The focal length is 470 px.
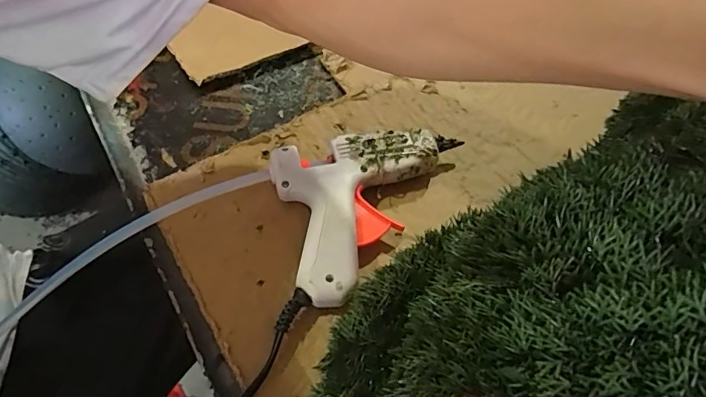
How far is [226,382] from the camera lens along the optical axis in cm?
25.6

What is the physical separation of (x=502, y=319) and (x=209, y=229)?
0.632 feet

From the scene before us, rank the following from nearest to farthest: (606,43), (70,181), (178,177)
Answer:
(606,43) < (178,177) < (70,181)

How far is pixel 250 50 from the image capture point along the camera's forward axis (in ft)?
1.265

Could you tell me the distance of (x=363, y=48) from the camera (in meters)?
0.212

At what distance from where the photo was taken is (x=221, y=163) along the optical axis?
0.334m

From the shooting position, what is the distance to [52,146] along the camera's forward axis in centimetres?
91.2

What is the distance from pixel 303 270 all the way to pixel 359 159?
0.280ft

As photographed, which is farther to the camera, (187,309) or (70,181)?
(70,181)

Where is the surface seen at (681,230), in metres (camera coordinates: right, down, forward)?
(0.113, 0.011, 0.161)

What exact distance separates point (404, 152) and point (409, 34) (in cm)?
12.8

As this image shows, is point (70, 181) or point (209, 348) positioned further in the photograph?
point (70, 181)

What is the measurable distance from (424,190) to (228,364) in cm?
17.0

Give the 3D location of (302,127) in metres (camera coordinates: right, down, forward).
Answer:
(-0.038, -0.054, 0.354)

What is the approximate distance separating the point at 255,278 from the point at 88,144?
807 millimetres

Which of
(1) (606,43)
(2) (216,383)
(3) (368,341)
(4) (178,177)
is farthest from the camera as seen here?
(4) (178,177)

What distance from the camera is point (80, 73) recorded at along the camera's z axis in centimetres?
27.2

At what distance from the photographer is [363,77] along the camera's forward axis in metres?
0.384

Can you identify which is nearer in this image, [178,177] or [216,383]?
[216,383]

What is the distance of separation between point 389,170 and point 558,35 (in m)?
0.163

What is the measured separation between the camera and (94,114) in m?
0.359

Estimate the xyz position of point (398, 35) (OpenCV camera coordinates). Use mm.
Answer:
(19, -68, 196)

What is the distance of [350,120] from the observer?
363mm
